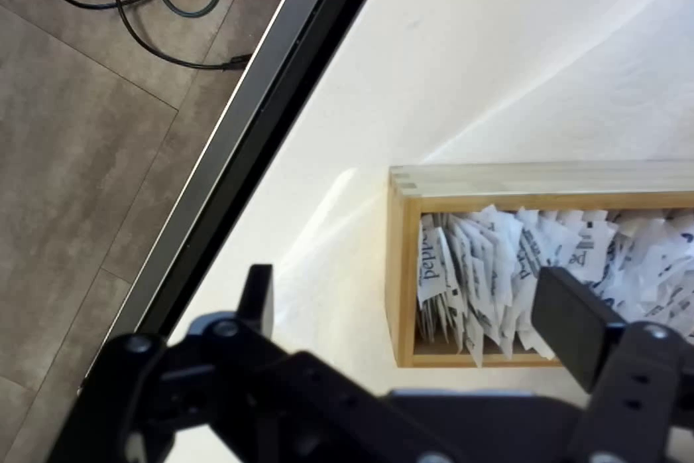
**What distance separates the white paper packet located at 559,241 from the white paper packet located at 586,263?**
1.8 cm.

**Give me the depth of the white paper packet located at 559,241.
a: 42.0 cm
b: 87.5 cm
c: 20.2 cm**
c

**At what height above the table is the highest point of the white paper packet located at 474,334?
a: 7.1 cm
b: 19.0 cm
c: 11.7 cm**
a

